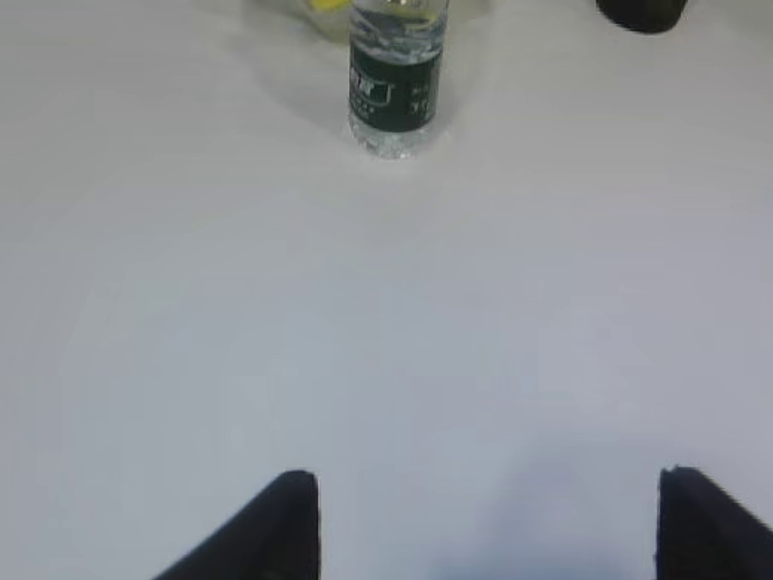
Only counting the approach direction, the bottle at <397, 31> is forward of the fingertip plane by 36.5 centimetres.
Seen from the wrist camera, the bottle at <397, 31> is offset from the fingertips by 5.2 centimetres left.
